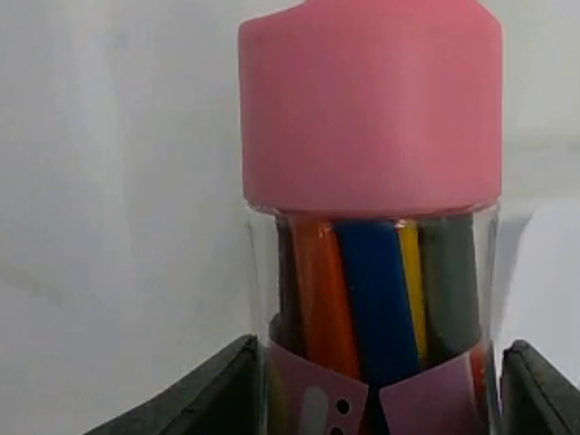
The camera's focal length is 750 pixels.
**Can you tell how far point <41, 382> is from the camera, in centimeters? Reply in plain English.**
In camera coordinates, point <41, 382> has a depth of 28.9 centimeters.

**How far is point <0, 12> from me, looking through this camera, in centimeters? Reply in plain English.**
Point <0, 12> lies at roughly 22.0 centimeters from the camera.

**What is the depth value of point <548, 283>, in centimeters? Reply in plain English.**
The z-distance from the camera to point <548, 283> is 35.3 centimeters.

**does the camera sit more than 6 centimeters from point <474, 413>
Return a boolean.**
true

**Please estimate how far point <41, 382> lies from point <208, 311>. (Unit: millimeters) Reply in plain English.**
Measured point to point, point <41, 382> and point <208, 311> are 65 millimeters apart.

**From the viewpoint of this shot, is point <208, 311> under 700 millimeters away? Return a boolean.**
true

